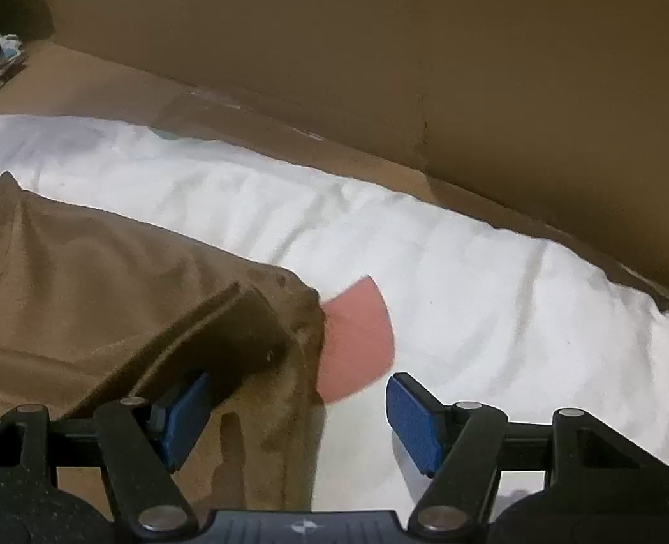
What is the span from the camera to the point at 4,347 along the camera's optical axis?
0.20m

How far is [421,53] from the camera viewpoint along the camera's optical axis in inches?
9.43

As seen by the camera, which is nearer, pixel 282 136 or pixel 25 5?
pixel 282 136

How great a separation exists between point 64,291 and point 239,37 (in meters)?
0.22

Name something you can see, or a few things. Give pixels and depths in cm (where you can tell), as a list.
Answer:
- duvet (472,282): 22.7 cm
- folded sleeve (210,334)
- large flattened cardboard sheet (375,26): 24.6 cm

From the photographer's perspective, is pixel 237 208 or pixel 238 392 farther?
pixel 237 208

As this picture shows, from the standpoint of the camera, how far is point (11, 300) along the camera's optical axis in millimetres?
222

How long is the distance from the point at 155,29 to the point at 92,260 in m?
0.26

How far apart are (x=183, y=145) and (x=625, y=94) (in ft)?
0.89

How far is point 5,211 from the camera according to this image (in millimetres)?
245

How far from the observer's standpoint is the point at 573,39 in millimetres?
176

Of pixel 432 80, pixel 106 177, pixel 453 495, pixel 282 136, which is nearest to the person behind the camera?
pixel 453 495

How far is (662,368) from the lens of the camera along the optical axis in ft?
0.61

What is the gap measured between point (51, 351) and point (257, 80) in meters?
0.24

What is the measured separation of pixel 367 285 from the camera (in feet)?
0.76

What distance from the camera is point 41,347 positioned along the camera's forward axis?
0.20m

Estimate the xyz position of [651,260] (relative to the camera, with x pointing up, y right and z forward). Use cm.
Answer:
(0.6, 18.2, 22.8)

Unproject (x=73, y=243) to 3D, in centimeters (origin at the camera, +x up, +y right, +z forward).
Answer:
(1.6, -14.6, 23.6)
